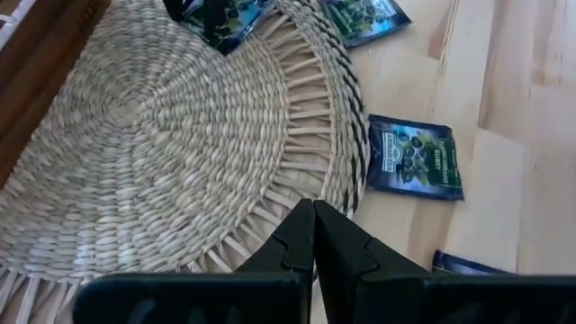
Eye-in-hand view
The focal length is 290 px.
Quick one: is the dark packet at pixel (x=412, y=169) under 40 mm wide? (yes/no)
no
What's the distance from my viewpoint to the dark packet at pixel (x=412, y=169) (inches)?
About 9.1 in from the camera.
